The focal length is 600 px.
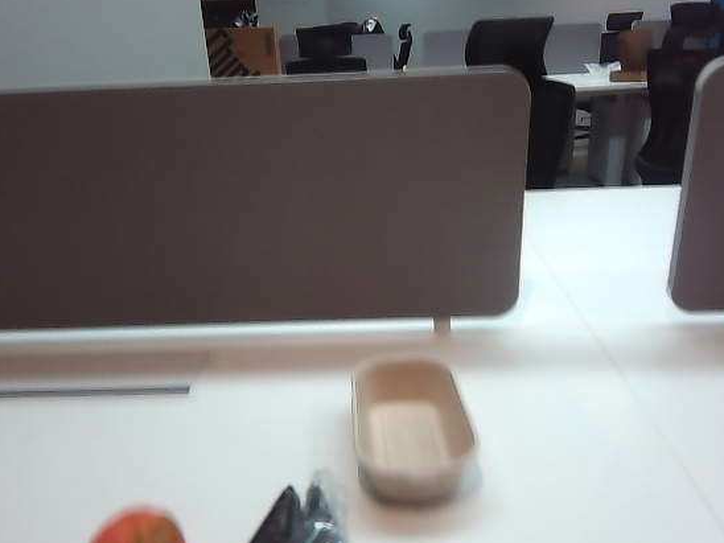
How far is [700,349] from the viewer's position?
76.9 centimetres

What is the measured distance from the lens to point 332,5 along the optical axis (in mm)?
4579

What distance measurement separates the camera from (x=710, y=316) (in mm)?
848

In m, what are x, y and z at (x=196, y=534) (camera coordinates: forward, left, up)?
(0.522, 0.142, -0.226)

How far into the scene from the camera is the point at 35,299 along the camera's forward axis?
816 mm

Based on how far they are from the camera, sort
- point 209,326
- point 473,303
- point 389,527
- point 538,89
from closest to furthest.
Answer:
point 389,527 < point 473,303 < point 209,326 < point 538,89

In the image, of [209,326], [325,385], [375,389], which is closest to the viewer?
[375,389]

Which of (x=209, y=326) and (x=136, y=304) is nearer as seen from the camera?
(x=136, y=304)

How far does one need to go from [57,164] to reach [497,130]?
0.530 metres

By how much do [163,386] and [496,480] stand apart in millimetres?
412

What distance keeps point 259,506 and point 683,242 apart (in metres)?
0.599

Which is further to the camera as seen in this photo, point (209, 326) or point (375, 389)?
point (209, 326)

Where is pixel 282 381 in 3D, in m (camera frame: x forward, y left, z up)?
(0.742, 0.098, -0.135)

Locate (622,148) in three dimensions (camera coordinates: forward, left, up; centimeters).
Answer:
(365.9, -158.7, 74.8)

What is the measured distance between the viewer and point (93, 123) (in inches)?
27.92

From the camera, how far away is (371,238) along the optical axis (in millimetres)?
763

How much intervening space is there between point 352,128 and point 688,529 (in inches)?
20.31

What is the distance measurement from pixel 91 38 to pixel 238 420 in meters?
1.870

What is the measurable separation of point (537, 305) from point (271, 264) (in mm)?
403

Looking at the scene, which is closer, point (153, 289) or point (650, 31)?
point (153, 289)

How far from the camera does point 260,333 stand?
2.820ft

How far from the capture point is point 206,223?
2.496 feet

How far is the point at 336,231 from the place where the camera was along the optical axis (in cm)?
76.1
